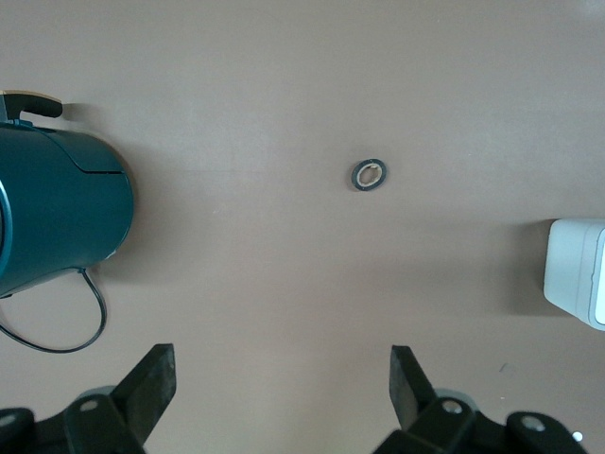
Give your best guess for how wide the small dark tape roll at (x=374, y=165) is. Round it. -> 6cm
